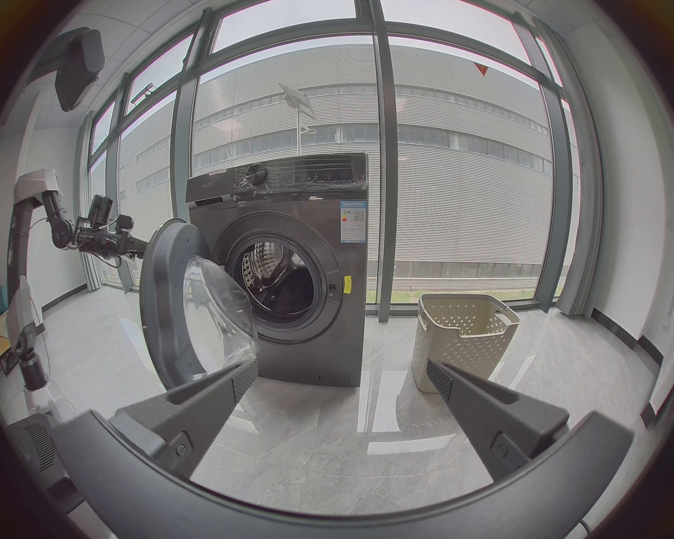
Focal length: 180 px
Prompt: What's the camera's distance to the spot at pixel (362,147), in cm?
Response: 96.7 cm

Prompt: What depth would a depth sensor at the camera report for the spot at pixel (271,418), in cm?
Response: 53.5 cm

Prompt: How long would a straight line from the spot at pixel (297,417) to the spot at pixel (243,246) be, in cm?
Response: 63.3 cm

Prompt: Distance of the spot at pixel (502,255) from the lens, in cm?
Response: 103.5 cm

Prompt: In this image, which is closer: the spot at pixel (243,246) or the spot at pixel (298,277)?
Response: The spot at pixel (243,246)

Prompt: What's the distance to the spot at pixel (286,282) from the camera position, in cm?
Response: 61.8 cm

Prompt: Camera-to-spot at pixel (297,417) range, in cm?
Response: 54.5 cm

